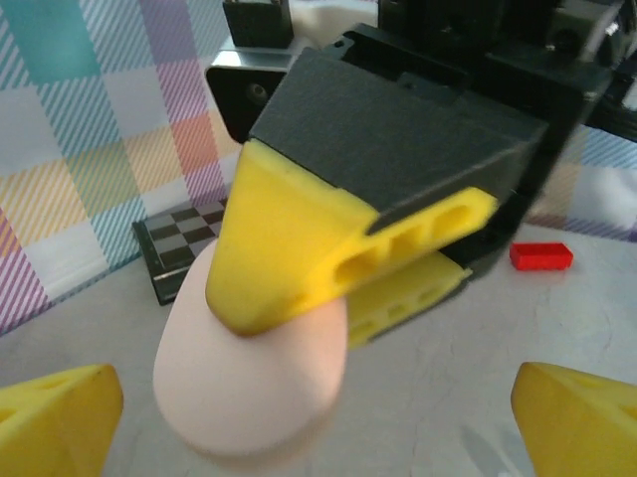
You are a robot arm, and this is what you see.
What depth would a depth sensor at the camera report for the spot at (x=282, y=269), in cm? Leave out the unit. 7.7
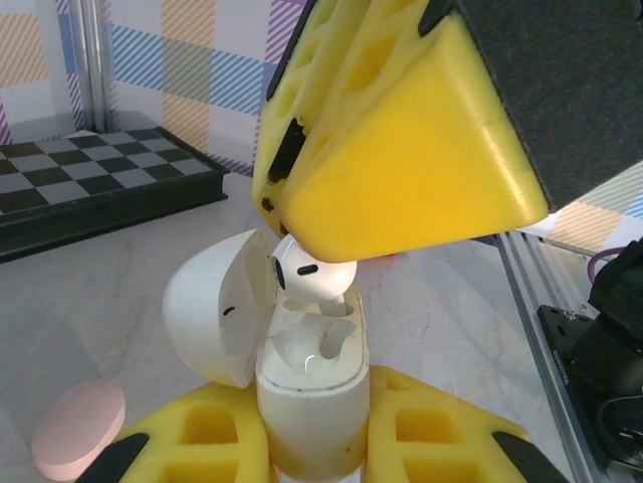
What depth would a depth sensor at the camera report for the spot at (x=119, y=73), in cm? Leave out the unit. 68.2
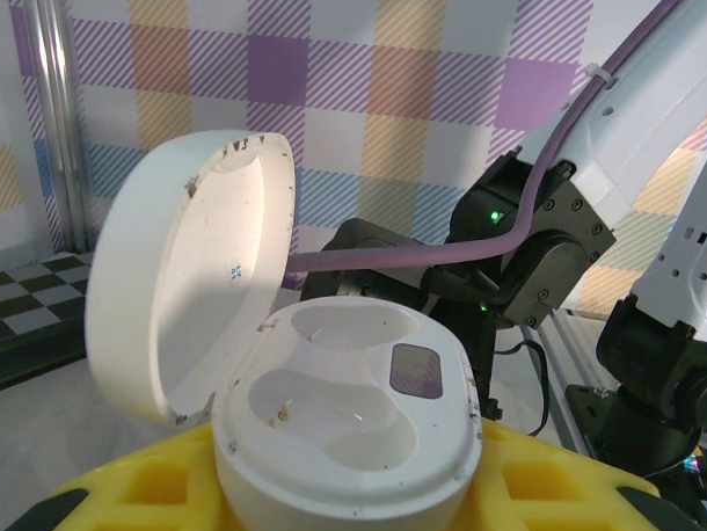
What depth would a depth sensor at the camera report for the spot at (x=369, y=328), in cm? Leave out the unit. 9.2
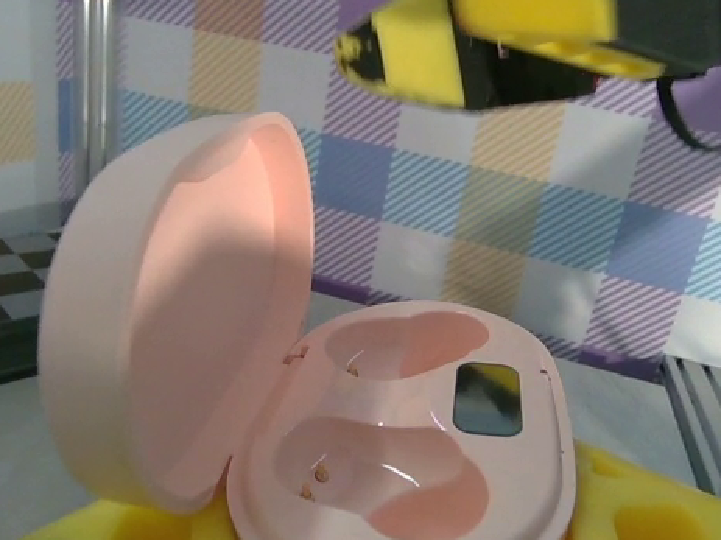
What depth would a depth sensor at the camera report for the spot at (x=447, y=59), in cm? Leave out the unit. 26.0
